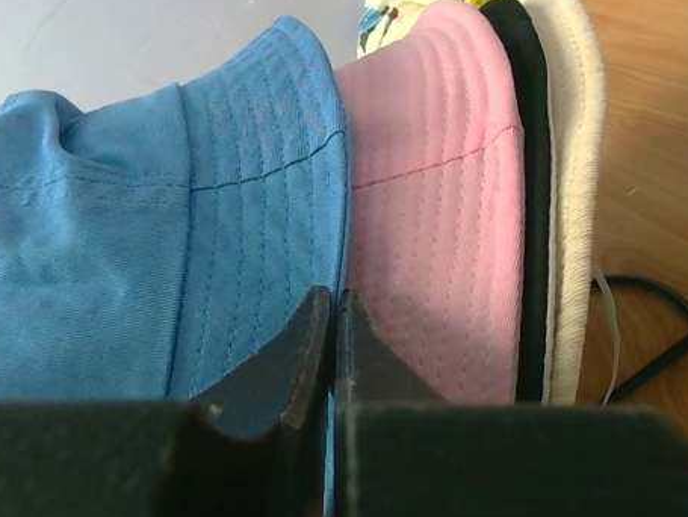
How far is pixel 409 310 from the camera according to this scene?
0.491 ft

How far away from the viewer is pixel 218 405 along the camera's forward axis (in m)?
0.080

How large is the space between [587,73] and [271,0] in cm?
60.2

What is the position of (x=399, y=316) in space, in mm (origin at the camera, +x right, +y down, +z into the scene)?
(14, 15, 150)

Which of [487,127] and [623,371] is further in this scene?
[623,371]

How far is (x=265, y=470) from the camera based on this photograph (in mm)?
46

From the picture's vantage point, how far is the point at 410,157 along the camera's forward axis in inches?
6.27

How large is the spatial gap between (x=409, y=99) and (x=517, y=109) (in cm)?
3.1

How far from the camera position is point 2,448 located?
33 millimetres

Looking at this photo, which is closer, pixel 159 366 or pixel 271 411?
pixel 271 411

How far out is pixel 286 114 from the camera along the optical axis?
0.169 meters

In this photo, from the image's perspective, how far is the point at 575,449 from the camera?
0.032 metres

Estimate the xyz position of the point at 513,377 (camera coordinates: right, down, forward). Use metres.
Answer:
(0.040, 0.028, 0.139)

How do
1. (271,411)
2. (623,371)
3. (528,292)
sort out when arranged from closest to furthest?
(271,411) < (528,292) < (623,371)

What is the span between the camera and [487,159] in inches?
5.95

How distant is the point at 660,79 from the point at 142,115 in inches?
10.79

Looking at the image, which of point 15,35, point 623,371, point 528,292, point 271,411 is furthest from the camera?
point 15,35

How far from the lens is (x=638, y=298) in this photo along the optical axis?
27.3 cm

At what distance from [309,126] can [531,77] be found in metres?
0.062

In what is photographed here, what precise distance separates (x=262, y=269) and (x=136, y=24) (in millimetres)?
614

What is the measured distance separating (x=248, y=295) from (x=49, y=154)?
76 millimetres

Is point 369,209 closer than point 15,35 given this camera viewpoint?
Yes

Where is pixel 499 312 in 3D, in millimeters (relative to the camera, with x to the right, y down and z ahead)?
(38, 13, 143)
